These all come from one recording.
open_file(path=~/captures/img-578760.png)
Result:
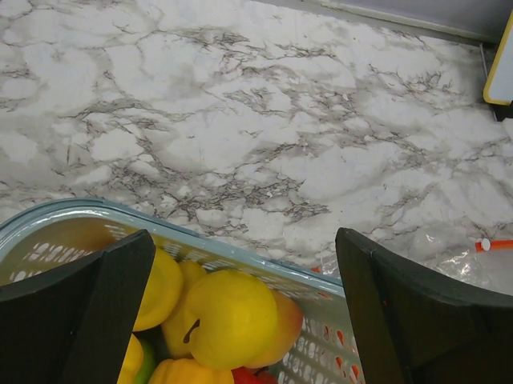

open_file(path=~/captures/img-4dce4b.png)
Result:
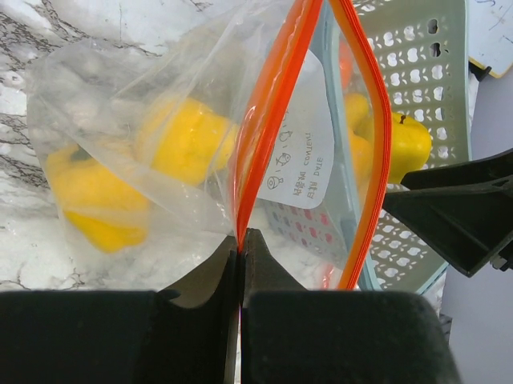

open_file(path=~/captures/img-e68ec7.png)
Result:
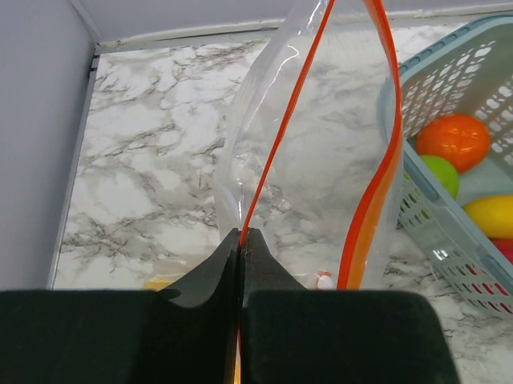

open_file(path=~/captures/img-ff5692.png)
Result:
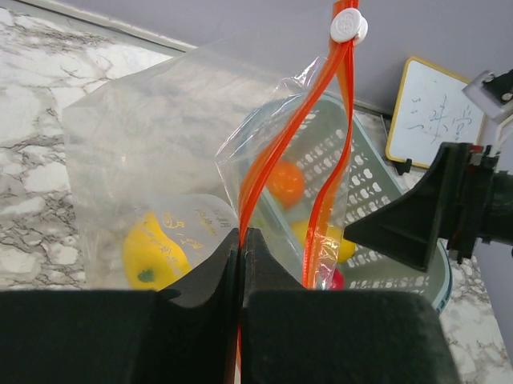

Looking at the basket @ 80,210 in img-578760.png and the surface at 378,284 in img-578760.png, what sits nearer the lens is the surface at 378,284 in img-578760.png.
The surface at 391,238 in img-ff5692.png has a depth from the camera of 27 centimetres.
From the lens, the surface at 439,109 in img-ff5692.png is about 70 centimetres away.
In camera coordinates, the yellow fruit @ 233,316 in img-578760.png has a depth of 24 centimetres.
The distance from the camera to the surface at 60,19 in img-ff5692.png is 46 centimetres.
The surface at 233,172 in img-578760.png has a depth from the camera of 42 centimetres.
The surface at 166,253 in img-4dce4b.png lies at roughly 33 centimetres from the camera.
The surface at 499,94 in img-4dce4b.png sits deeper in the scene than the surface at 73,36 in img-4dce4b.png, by 43 centimetres.
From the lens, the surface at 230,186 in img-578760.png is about 41 centimetres away.
